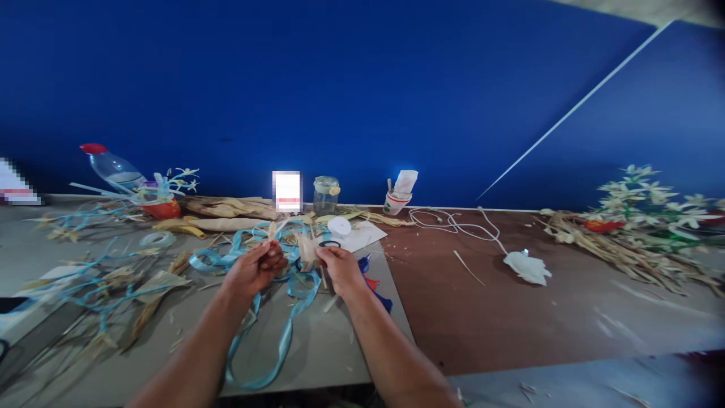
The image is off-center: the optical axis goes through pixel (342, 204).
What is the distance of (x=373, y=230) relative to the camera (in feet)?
1.696

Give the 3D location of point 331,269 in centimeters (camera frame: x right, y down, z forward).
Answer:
(-1.7, 14.0, 29.1)

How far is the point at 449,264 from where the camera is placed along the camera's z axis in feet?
1.465

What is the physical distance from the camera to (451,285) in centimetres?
39.7

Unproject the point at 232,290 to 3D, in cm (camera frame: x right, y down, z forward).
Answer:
(-16.4, 17.2, 27.1)

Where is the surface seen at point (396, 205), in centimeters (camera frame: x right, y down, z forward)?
(16.6, 0.4, 55.3)

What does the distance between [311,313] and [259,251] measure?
17.3 cm

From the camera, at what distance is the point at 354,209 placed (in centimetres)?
56.8

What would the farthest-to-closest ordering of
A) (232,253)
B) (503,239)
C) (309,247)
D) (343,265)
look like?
1. (503,239)
2. (232,253)
3. (309,247)
4. (343,265)

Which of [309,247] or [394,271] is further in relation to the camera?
[394,271]

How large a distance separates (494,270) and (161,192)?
0.813m

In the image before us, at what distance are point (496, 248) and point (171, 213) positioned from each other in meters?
0.881

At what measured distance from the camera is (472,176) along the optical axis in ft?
2.035

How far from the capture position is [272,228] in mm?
341

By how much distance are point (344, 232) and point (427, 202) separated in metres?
0.387

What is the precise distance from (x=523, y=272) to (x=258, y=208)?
70.2 cm

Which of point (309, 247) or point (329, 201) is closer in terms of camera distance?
point (309, 247)

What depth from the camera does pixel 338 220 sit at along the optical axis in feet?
1.585

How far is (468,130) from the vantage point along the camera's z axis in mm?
604

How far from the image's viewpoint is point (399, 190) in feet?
1.733

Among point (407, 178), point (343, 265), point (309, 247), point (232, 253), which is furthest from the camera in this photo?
point (407, 178)

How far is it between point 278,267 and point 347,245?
0.610ft

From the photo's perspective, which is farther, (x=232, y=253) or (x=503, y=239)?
(x=503, y=239)
